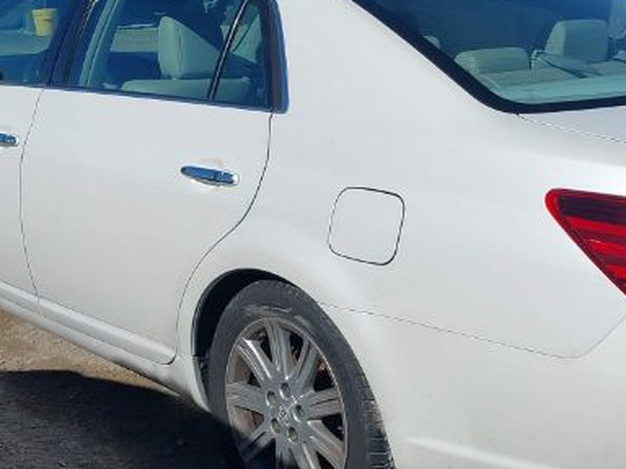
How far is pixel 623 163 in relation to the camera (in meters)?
2.42

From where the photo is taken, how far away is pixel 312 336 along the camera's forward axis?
9.66 ft

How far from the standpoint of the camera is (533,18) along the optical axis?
3.39 m

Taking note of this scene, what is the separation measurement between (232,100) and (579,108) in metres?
1.03

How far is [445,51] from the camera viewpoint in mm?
3008

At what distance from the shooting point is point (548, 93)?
2902 mm

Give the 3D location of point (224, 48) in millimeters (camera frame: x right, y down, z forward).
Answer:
(-259, -549, 3422)

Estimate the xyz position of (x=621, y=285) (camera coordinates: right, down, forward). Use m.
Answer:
(0.64, 0.11, 2.36)

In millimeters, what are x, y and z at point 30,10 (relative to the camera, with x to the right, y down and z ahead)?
(-1037, -825, 4336)

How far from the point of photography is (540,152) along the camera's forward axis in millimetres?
2529

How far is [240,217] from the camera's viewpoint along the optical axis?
122 inches

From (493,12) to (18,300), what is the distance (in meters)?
1.98

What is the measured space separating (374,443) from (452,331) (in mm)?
432

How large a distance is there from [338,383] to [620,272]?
85cm

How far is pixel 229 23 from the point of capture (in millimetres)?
3437

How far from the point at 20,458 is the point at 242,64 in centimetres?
149

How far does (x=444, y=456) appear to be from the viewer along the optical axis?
2.70m
